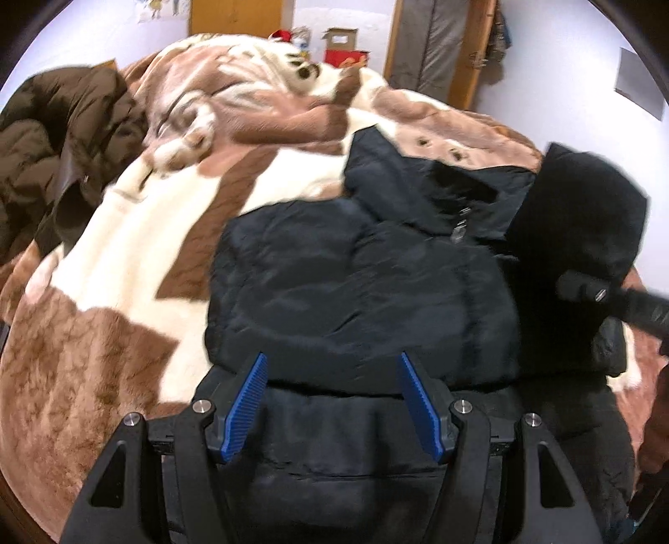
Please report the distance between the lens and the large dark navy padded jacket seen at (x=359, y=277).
20.3 cm.

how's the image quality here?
Bright and mostly clear, with dark rounded corners

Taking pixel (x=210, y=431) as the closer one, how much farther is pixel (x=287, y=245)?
14.5 cm.

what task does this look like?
Looks like folding a dark padded jacket.

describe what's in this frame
A dark padded jacket lies partly folded on a brown and cream fuzzy blanket, with black gripper jaws with blue pads in front, another dark gripper at the right, and a brown coat at the left.

